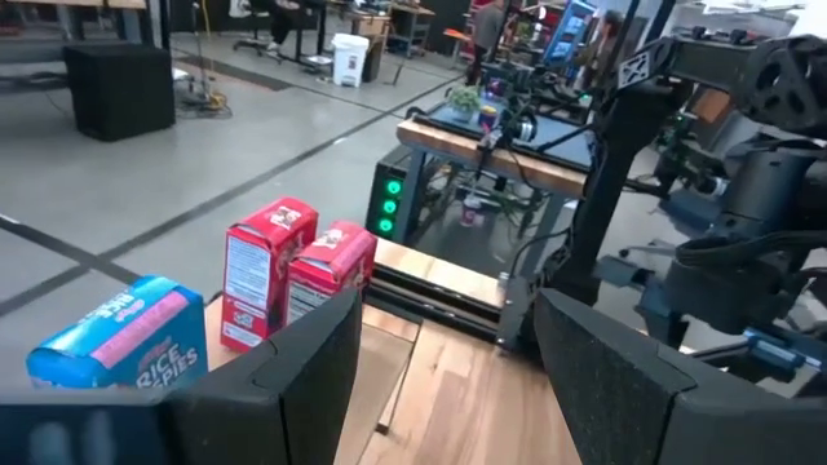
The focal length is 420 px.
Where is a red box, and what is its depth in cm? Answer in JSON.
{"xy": [274, 233], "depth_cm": 31.4}
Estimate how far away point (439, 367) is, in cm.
60.3
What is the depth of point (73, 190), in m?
2.282
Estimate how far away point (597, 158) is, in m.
0.547
